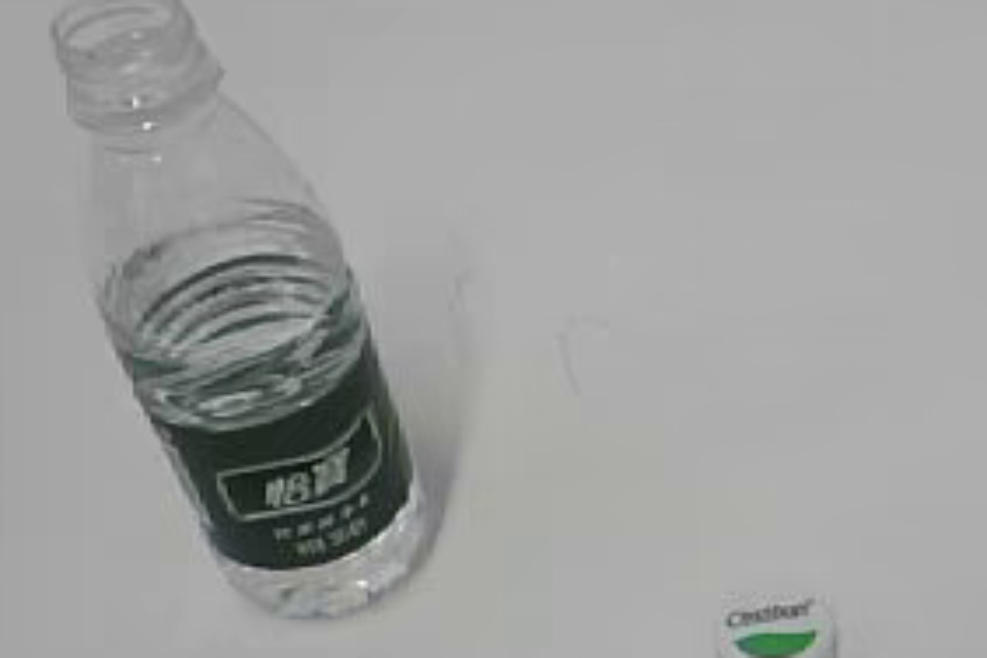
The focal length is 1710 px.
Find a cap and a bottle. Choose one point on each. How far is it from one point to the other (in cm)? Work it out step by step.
Cap: at (778, 645), depth: about 43.3 cm
Bottle: at (239, 309), depth: about 39.3 cm
Gap in the image plane: about 14.9 cm
Depth gap = 43.3 - 39.3 = 4.0 cm
Total distance = sqrt(gap in the image plane^2 + depth gap^2) = sqrt(14.9^2 + 4.0^2) = 15.4 cm
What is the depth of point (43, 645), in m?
0.471
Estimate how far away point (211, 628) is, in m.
0.470
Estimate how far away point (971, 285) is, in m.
0.539
